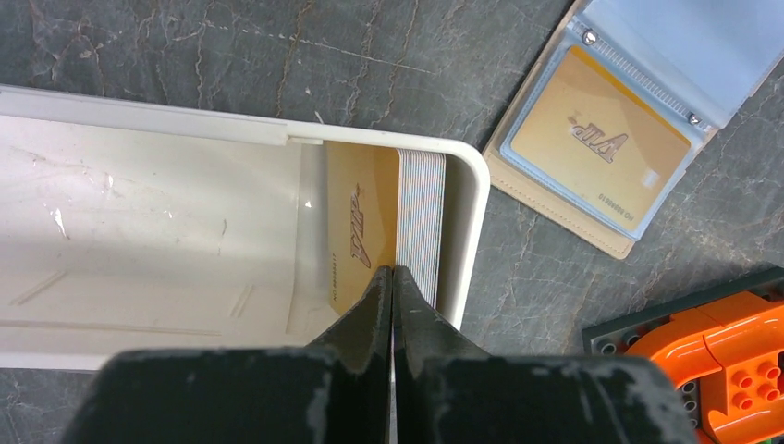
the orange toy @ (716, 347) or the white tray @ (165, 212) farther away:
orange toy
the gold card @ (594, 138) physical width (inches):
2.1
